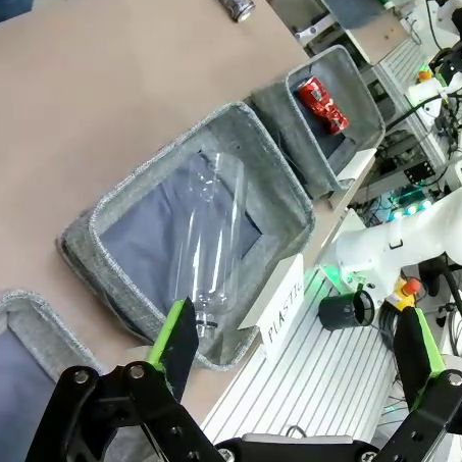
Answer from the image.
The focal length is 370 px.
I'm wondering whether the red can is less wide than 0.068 m. (Y/N)
Y
the depth at the red can (metres)? Digits only.
0.73
In the real world, how long is the red can (metres)? Digits only.
0.13
